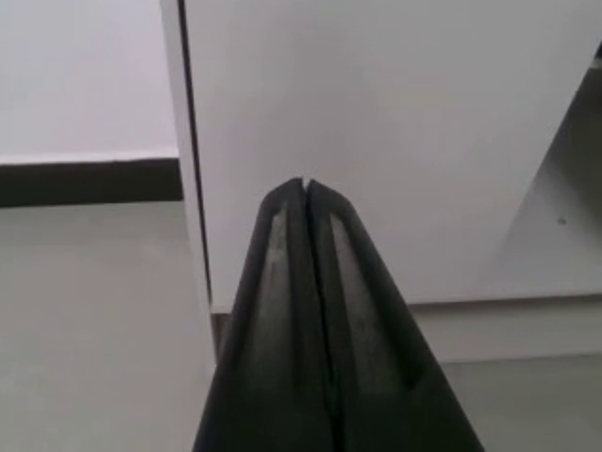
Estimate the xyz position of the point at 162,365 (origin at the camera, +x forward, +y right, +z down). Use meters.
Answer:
(0.607, -0.140, 0.139)

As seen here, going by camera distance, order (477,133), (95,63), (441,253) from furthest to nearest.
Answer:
(95,63) > (441,253) > (477,133)

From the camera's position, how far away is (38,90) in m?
0.61

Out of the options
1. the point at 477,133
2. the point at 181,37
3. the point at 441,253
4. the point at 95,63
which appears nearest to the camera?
the point at 181,37

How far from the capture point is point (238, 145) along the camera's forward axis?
367 millimetres

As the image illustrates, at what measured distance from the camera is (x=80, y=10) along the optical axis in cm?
55.2

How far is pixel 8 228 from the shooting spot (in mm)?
686

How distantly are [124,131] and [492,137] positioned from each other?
41.4 cm

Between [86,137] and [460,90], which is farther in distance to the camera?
[86,137]

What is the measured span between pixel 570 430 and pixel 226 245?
1.319 ft

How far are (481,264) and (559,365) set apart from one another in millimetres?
231

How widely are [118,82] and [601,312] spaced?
55.6 centimetres

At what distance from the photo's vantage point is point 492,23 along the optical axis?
32.8cm

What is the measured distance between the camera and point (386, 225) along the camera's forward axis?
0.44 meters

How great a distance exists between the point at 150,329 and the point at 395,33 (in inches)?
16.58

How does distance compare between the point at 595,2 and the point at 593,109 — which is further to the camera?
the point at 593,109

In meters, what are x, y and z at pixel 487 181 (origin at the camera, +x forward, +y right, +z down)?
(0.419, 0.122, -0.030)

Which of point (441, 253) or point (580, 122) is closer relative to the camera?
point (441, 253)

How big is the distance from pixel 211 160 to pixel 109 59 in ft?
0.94

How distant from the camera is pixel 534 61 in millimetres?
349

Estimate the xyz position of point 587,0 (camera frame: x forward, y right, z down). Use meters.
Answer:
(0.325, 0.145, -0.115)

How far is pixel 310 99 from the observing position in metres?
0.35

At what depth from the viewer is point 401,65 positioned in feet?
1.11
